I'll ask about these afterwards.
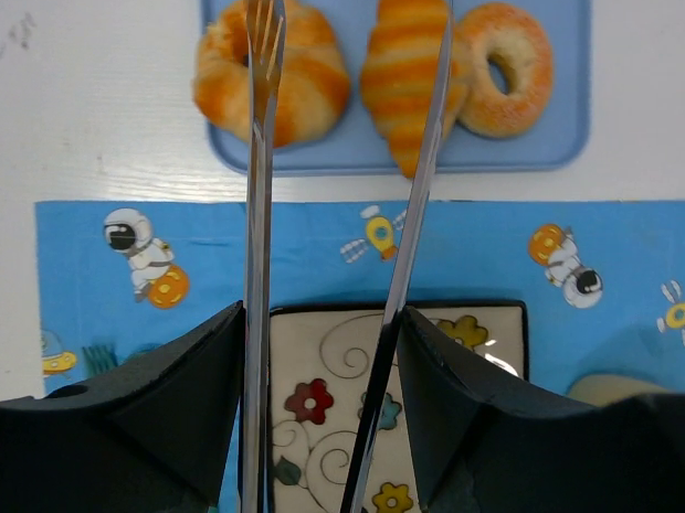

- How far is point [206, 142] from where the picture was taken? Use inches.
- 13.1 inches, roughly.
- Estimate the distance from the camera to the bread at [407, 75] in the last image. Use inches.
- About 11.2 inches.
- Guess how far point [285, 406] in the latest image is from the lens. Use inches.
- Roughly 13.4 inches.
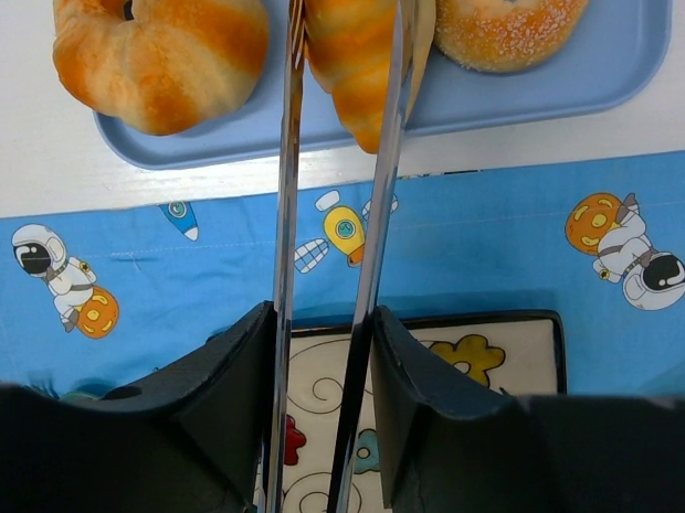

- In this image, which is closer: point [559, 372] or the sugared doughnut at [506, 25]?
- Looks like the sugared doughnut at [506, 25].
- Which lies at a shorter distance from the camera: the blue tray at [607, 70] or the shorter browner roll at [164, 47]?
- The nearer one is the shorter browner roll.
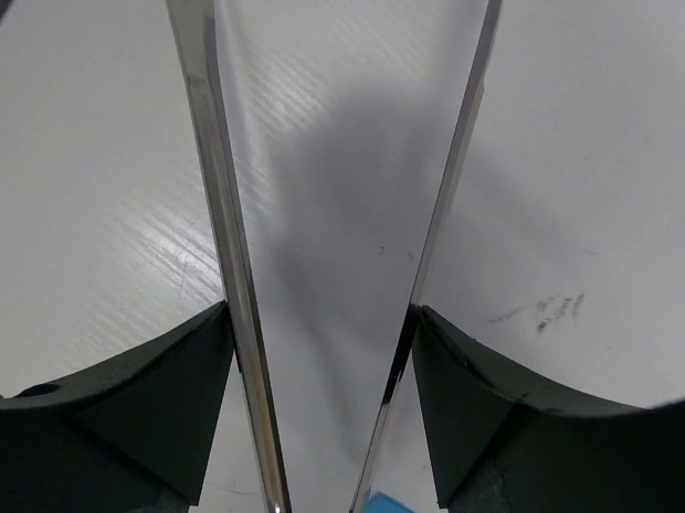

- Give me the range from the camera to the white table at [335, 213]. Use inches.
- The depth is 7.1 inches.
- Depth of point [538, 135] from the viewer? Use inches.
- Roughly 6.9 inches.
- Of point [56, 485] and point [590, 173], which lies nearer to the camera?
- Point [56, 485] is nearer.
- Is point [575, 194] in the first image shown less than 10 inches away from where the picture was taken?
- no
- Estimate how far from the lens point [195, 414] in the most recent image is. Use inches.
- I'd estimate 4.3 inches.
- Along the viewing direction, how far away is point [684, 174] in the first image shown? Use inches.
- The depth is 14.9 inches.
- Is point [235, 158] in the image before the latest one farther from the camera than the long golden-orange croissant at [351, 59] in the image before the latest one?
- yes
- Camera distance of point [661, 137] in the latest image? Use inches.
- Approximately 6.9 inches.
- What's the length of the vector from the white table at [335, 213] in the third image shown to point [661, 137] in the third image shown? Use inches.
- Somewhere around 5.4 inches.
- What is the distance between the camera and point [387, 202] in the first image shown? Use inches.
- Looks like 13.8 inches.
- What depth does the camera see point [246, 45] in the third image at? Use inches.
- Depth: 6.5 inches.
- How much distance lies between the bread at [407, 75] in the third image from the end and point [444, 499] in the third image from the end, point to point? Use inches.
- 10.3 inches or so.
